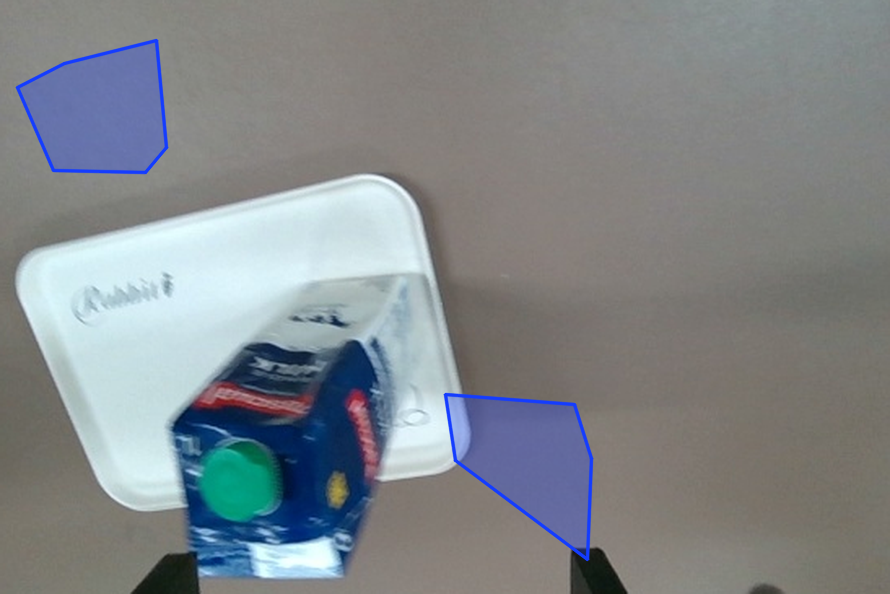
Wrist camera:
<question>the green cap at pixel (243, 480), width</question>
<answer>1.3in</answer>
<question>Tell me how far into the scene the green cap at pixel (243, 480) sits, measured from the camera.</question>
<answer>9.9in</answer>
